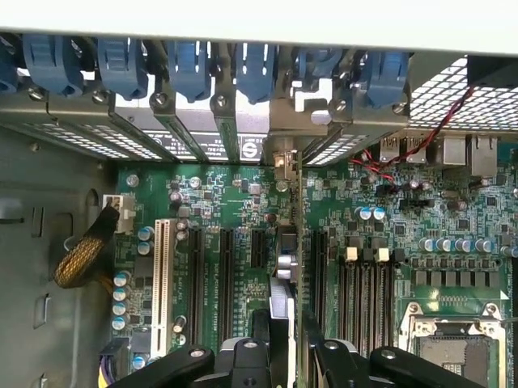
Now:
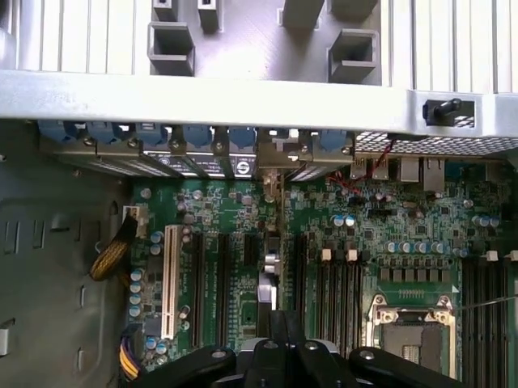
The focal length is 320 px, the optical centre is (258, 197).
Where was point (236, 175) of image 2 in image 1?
[242, 158]
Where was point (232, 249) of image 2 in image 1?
[237, 247]
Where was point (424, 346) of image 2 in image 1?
[468, 364]
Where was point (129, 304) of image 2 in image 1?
[112, 314]
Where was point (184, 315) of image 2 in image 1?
[179, 328]
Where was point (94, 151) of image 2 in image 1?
[44, 108]
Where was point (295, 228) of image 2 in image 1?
[313, 222]
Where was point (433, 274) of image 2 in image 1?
[479, 277]
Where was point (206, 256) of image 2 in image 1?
[206, 256]
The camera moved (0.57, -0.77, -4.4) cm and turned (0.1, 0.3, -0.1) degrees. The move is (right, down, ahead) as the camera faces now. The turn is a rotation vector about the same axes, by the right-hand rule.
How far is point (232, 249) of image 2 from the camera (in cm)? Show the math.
Match in image 1: (237, 247)
Lens distortion: small
With the camera's turn undone = (237, 247) rotated by (-0.1, -0.3, 0.1) degrees = (235, 248)
Parallax in x = 235 − 232 = 3 px, too small to triangulate
Depth ≈ 25.9 cm
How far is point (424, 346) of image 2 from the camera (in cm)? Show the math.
Match in image 1: (468, 364)
Lens distortion: small
With the camera's turn undone = (468, 364) rotated by (-0.1, -0.3, 0.1) degrees = (466, 365)
Parallax in x = 466 − 424 = 42 px
Pixels from centre = 466 − 258 = 208 px
Depth = (focal length × move right − pixels from centre × move ahead) / parallax = (320 × 0.57 − 208 × (-4.4)) / 42 = (182.4 − (-915.2)) / 42 = 1097.6 / 42 = 26.1 cm
